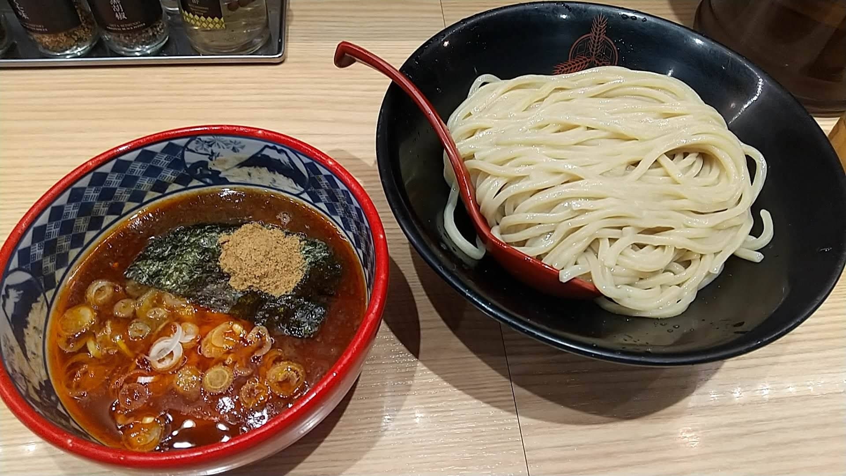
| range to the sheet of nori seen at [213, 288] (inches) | 13.1 |
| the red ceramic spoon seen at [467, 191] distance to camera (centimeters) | 35.9 |
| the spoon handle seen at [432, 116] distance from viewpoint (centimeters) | 35.9 |
